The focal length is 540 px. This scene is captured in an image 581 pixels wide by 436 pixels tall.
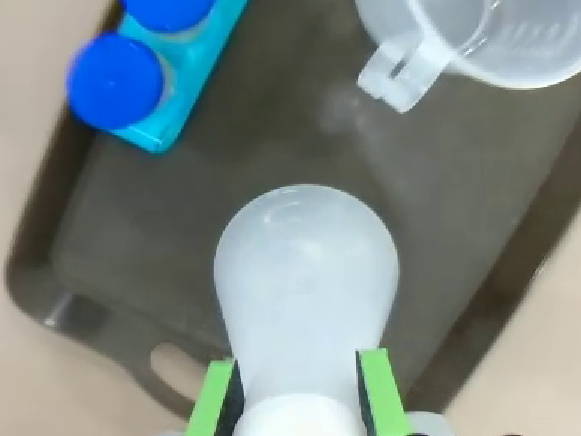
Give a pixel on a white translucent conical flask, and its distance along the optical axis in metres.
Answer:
(307, 283), 0.181 metres

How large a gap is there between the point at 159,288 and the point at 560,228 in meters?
0.25

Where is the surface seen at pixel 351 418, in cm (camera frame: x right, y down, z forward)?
(1.5, 4.8, 12.4)

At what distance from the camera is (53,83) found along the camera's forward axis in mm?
287

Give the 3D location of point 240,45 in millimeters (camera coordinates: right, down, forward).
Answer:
(-26, -94, 286)

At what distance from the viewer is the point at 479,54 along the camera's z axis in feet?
0.90

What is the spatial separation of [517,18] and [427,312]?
7.33 inches

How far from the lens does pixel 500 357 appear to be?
1.177ft

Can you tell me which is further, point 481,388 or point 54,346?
point 481,388

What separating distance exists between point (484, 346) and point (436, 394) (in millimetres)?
47

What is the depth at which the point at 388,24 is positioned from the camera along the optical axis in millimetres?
233

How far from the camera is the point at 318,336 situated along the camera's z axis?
0.16m

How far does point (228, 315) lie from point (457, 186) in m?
0.18

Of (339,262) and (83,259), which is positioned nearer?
(339,262)

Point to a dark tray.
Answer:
(547,158)

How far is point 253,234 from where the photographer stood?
0.21 metres

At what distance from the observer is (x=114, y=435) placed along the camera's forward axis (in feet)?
1.18

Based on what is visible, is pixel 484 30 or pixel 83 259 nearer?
pixel 484 30

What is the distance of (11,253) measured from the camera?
0.28 meters
